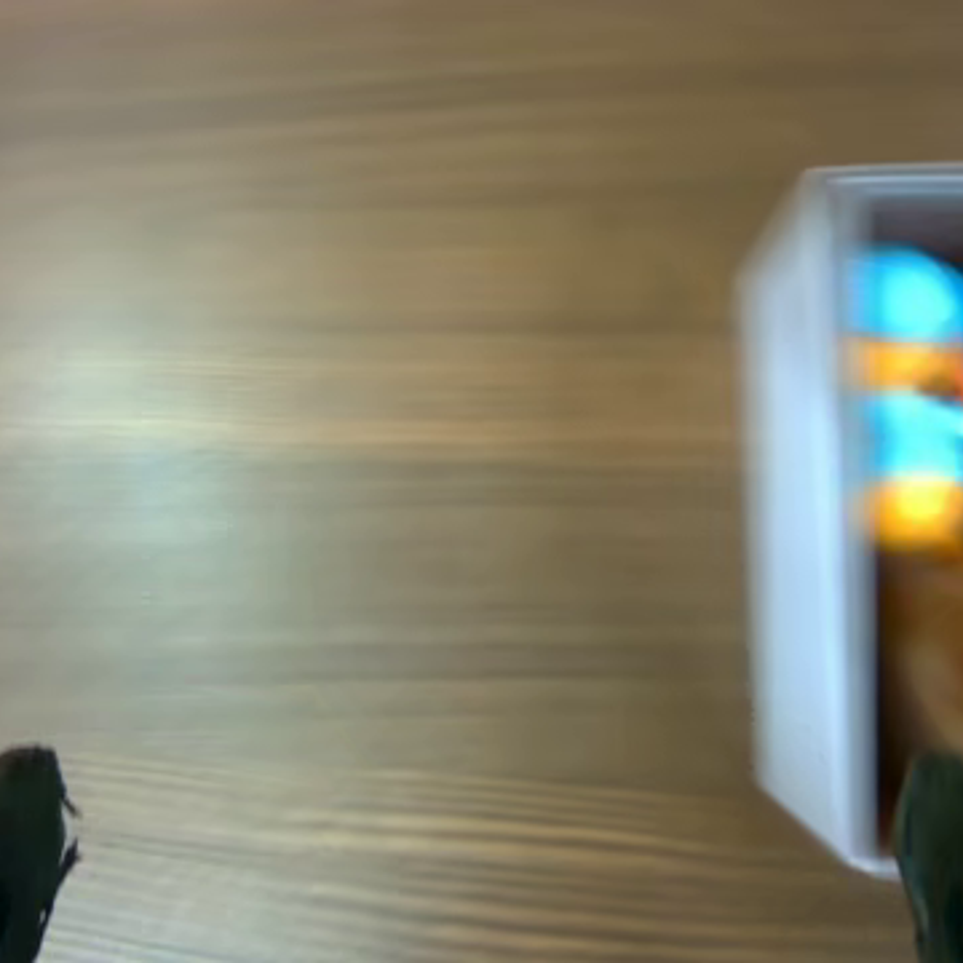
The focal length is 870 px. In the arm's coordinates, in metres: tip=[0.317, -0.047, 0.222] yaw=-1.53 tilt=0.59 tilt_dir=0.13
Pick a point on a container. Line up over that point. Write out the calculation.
Container: pixel (961, 209)
Where the gripper would land: (520, 653)
Gap right in the image ≈ 0.135 m
Gap up in the image ≈ 0.139 m
Image right, in the arm's axes = (cos(yaw), sin(yaw)) = (cos(-1.53), sin(-1.53)) = (0.041, -0.999)
Image up, in the arm's axes = (-sin(yaw), cos(yaw)) = (0.999, 0.041)
Move = gap right * image right + gap up * image up = 0.135 * (0.041, -0.999) + 0.139 * (0.999, 0.041) = (0.144, -0.129) m
Target = tip + move = (0.317, -0.047) + (0.144, -0.129) = (0.461, -0.176) m
Length of the move = sqrt(0.144^2 + (-0.129)^2) = 0.193 m
Lined up before the move (within 0.02 m)? 0.193 >= 0.02, so no
